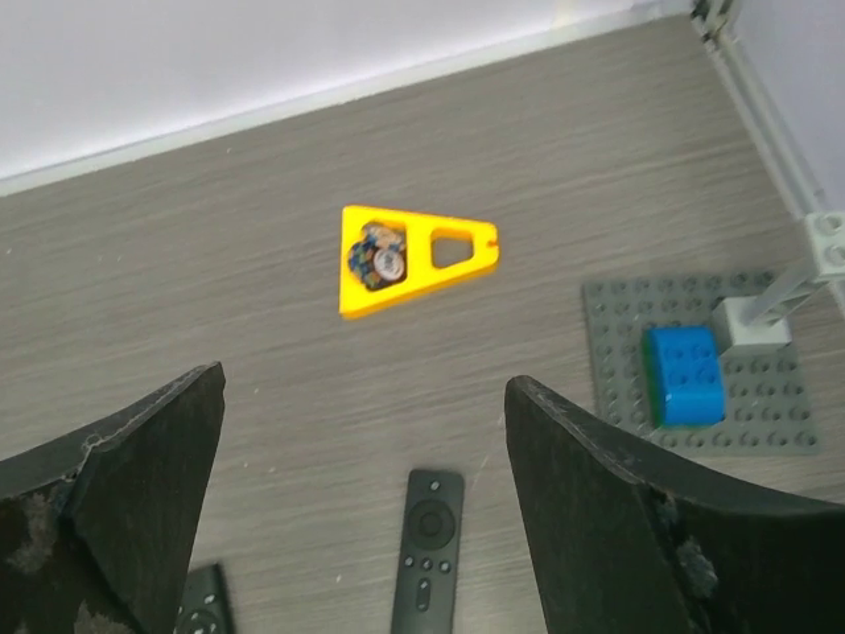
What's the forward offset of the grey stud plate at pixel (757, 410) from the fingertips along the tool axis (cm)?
10.5
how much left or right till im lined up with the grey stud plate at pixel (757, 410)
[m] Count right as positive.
0.250
